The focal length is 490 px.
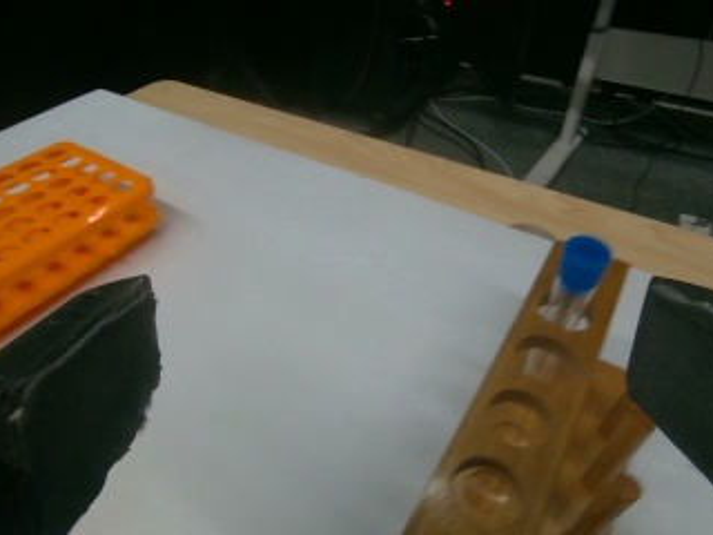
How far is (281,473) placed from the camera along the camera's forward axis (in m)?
0.245

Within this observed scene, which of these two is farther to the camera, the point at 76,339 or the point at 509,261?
the point at 509,261

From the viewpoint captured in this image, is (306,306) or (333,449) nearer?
(333,449)

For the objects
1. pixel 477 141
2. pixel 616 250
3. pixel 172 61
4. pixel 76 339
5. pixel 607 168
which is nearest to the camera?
pixel 76 339

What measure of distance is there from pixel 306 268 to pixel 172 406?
0.434ft

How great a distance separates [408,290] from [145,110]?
409mm

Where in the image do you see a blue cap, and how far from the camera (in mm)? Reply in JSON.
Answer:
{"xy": [582, 273], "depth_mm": 174}

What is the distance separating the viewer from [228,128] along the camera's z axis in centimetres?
56.0

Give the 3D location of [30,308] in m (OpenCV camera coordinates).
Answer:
(-0.217, 0.027, 0.314)

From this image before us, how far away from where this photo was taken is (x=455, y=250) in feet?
1.203

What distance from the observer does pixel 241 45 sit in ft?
5.113

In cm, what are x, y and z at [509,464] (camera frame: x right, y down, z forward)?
(5.0, 6.5, 15.9)

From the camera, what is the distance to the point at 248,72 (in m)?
1.588

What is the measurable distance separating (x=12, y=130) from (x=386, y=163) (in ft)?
1.391

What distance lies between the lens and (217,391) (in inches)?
11.05

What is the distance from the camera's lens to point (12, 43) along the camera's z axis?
990 millimetres

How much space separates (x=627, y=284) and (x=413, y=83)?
5.360ft

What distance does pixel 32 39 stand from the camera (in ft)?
3.373
